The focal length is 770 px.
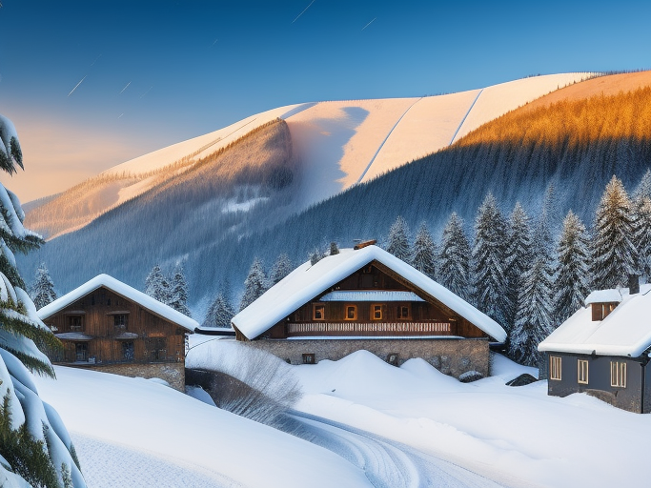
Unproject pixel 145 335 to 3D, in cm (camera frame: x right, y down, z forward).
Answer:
(-1013, 517, 4290)

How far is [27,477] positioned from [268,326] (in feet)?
131

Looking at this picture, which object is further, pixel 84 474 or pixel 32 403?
pixel 84 474

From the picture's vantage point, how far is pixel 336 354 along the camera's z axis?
4901 centimetres

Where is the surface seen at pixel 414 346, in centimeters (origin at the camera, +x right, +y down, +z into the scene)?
(575, 665, 4974)

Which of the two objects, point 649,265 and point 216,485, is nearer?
point 216,485

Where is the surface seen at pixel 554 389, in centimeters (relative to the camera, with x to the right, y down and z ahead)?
(1223, 777, 4107)

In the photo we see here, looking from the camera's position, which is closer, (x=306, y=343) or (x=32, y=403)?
(x=32, y=403)

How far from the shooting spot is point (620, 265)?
54.1 meters

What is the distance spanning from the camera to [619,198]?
182 ft

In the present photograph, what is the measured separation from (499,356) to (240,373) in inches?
825

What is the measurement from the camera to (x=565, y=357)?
40.4m

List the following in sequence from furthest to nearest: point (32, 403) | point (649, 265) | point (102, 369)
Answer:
1. point (649, 265)
2. point (102, 369)
3. point (32, 403)

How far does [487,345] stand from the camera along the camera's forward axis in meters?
50.3

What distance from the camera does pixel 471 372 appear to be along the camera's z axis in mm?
49534

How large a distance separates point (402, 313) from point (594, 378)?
14.9m

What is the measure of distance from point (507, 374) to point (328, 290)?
1303 centimetres

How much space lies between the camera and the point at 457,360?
50.0m

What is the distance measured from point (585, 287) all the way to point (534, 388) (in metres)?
12.1

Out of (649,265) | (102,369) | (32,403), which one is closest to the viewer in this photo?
(32,403)

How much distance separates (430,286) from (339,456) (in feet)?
88.0

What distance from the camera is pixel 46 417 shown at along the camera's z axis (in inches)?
306

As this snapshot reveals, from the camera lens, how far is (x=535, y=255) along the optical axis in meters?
59.9
